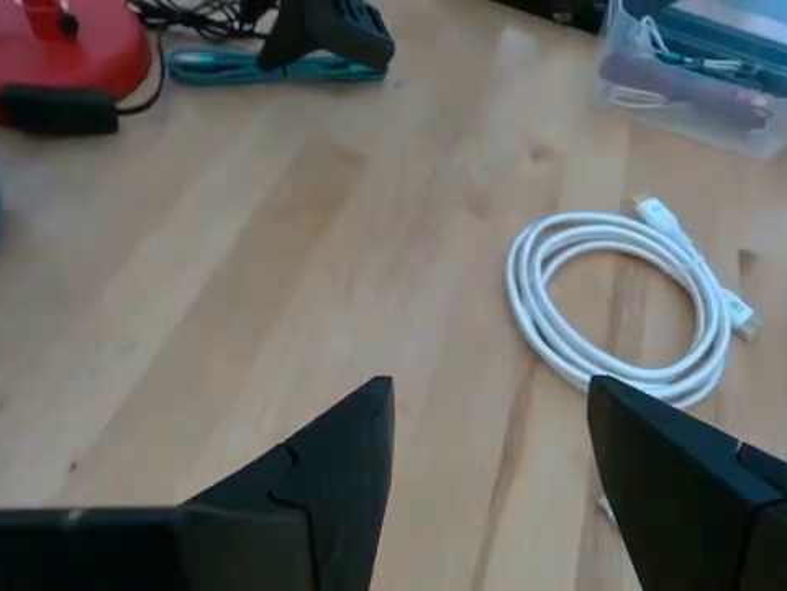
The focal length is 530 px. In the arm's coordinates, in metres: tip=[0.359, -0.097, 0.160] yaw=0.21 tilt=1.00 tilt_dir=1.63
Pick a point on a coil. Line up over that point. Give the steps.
Coil: pixel (625, 304)
Spot straight below the gripper: (382, 558)
Error right in the picture ≈ 0.150 m
Error up in the picture ≈ 0.157 m
Picture right, in the arm's axes = (cos(yaw), sin(yaw)) = (cos(0.21), sin(0.21)) = (0.978, 0.208)
Picture up, in the arm's axes = (-sin(yaw), cos(yaw)) = (-0.208, 0.978)
Move = error right × picture right + error up × picture up = 0.150 × (0.978, 0.208) + 0.157 × (-0.208, 0.978) = (0.114, 0.185) m
Goal = tip + move = (0.359, -0.097) + (0.114, 0.185) = (0.473, 0.088) m
Length of the move = √(0.114² + 0.185²) = 0.217 m
Lined up to begin with (within 0.02 m)? 0.217 ≥ 0.02, so no
